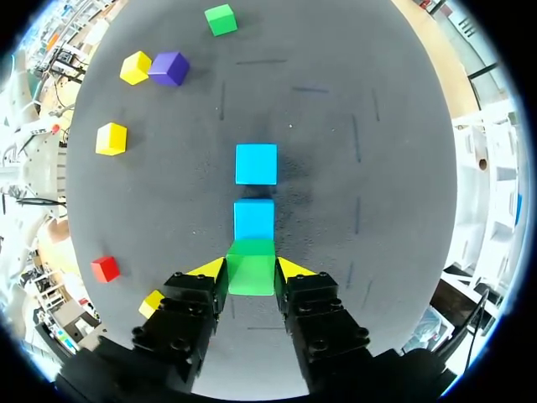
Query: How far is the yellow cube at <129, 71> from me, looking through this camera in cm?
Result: 12.9
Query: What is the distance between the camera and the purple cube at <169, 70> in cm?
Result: 12.7
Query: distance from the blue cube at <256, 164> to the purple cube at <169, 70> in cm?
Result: 13.3
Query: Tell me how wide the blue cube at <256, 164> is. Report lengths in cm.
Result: 2.9
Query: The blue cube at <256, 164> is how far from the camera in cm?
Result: 12.8
